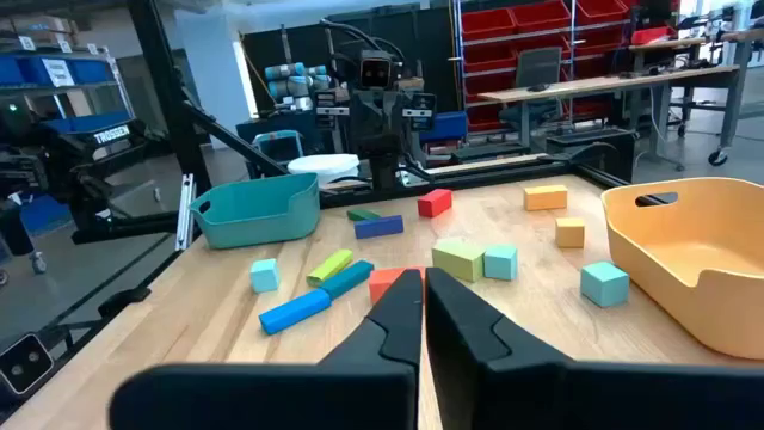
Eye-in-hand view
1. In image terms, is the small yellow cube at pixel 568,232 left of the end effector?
Nope.
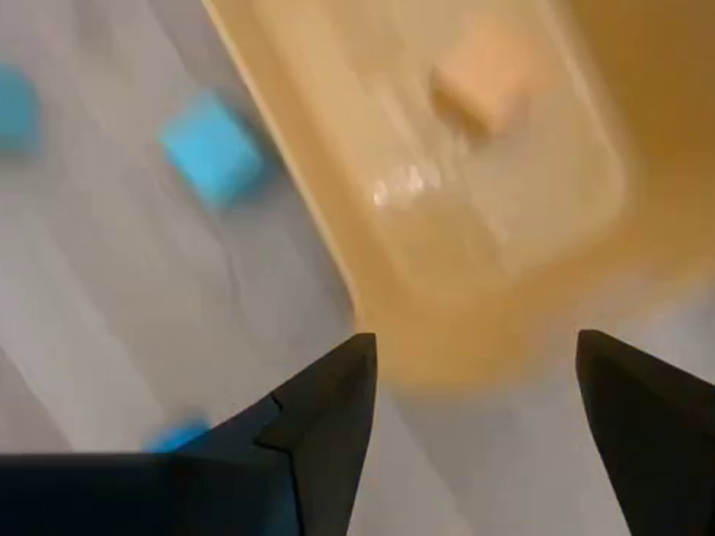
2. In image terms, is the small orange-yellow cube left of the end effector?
Nope.
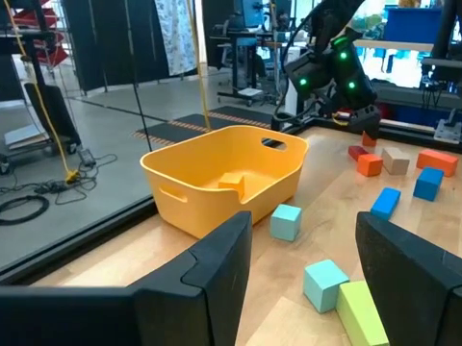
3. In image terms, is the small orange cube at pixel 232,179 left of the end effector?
Yep.
